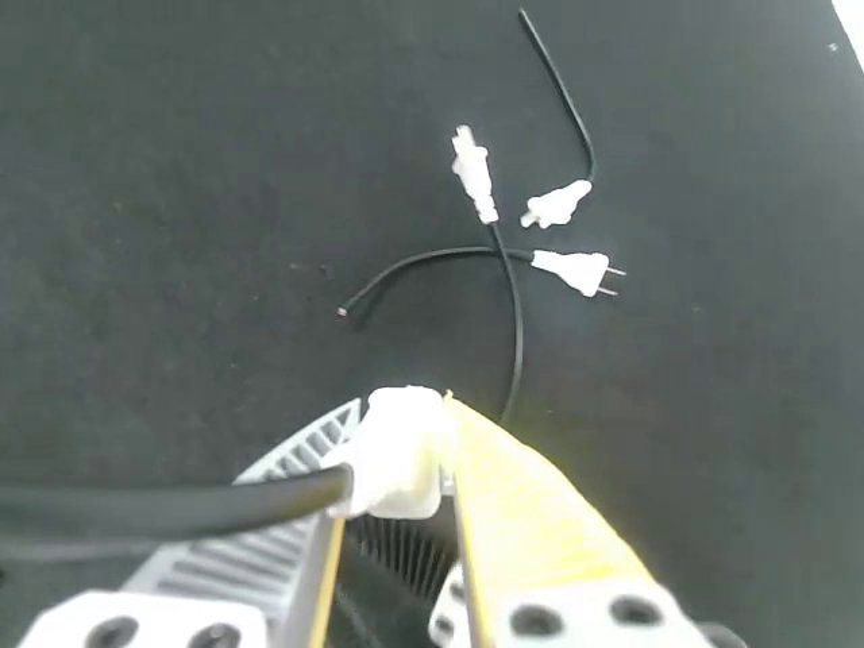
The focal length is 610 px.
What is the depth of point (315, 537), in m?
0.092
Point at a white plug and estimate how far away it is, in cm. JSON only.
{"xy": [554, 208], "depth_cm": 35.9}
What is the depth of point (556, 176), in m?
0.375
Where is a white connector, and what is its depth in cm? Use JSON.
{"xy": [469, 165], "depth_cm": 33.9}
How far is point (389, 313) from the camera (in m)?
0.315
